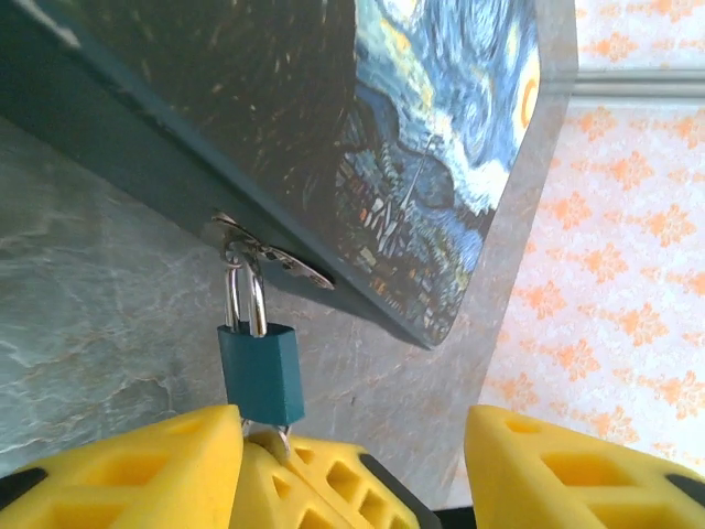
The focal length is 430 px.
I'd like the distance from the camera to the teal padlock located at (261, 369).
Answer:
Around 10.9 cm.
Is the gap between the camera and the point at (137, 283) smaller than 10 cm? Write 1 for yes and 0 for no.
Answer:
0
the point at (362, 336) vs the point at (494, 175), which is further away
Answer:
The point at (362, 336) is the more distant one.
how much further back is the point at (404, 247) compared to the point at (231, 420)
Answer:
Depth difference is 3.2 cm.
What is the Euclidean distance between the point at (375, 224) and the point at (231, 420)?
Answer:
~5.4 cm
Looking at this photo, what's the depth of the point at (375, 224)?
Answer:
10.4 cm, roughly.
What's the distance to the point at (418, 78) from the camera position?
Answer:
10.3 cm from the camera.
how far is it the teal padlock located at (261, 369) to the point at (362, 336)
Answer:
It's about 16.5 cm.
